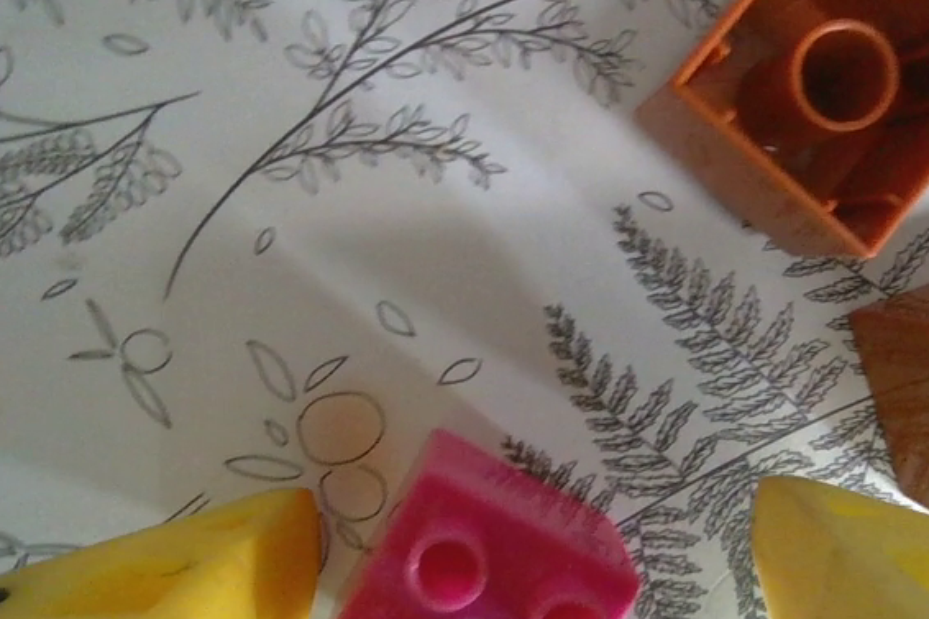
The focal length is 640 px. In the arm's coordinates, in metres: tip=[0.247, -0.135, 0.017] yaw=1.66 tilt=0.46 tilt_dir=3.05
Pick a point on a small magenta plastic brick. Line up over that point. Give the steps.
Small magenta plastic brick: at (486, 583)
Going straight down, the gripper lands at: (536, 514)
Offset right in the picture ≈ -0.008 m
Offset up in the picture ≈ -0.001 m
Picture right, in the arm's axes = (cos(yaw), sin(yaw)) = (cos(1.66), sin(1.66)) = (-0.089, 0.996)
Picture up, in the arm's axes = (-sin(yaw), cos(yaw)) = (-0.996, -0.089)
Move = offset right × picture right + offset up × picture up = -0.008 × (-0.089, 0.996) + (-0.001) × (-0.996, -0.089) = (0.002, -0.008) m
New position = tip + move = (0.247, -0.135) + (0.002, -0.008) = (0.249, -0.143) m
Length of the move = √(0.002² + (-0.008)²) = 0.008 m
Lined up already (within 0.02 m)? 0.008 < 0.02, so yes
